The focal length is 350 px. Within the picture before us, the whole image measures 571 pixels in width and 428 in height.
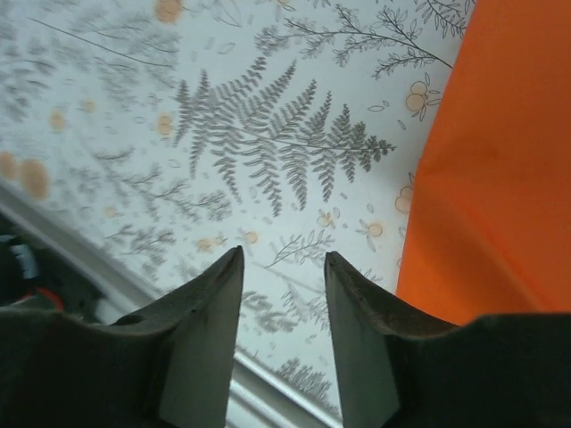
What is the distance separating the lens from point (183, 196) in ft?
0.89

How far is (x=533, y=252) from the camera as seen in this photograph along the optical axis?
0.625 ft

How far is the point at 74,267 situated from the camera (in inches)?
13.10

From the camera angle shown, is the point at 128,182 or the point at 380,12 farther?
the point at 128,182

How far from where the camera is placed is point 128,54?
0.27 meters

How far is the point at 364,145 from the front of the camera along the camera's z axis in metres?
0.21

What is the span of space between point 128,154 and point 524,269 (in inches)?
11.29

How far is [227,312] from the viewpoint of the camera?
0.345ft

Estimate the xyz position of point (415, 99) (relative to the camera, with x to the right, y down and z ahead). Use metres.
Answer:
(0.073, -0.065, 0.200)

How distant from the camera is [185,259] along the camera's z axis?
0.926ft

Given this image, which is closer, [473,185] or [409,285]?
[473,185]

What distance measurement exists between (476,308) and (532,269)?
0.120 feet

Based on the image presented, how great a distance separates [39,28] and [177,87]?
14.9 cm

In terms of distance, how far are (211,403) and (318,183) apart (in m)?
0.16

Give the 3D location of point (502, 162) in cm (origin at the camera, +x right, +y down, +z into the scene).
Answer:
(11.6, -2.7, 18.8)

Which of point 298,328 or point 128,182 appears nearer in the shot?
point 298,328

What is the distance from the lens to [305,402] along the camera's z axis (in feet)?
0.87

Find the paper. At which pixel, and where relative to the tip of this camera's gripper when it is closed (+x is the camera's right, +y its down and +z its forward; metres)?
[500,169], offset (0.117, -0.042, 0.039)
